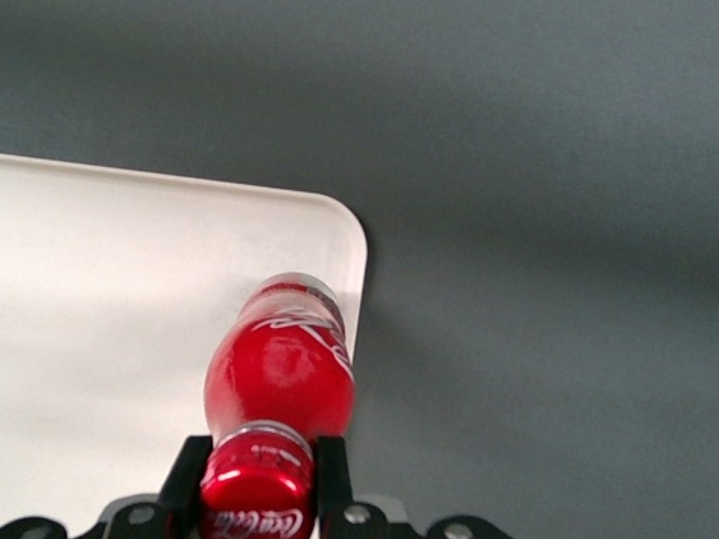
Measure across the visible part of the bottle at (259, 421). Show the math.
Actual size ≈ 4.0 cm
Endpoints: (208, 420), (346, 425)
Size in the image = √((346 - 208)² + (425 - 420)²) = 138 px
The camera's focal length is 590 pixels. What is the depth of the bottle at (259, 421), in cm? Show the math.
Depth = focal length · actual size / size in the image = 590 · 4.0 / 138 = 17.1 cm
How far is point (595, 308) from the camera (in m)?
0.351
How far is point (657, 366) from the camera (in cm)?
34.9
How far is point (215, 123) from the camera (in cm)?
36.1
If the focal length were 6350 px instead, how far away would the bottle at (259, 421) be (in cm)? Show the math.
Depth = focal length · actual size / size in the image = 6350 · 4.0 / 138 = 184.1 cm
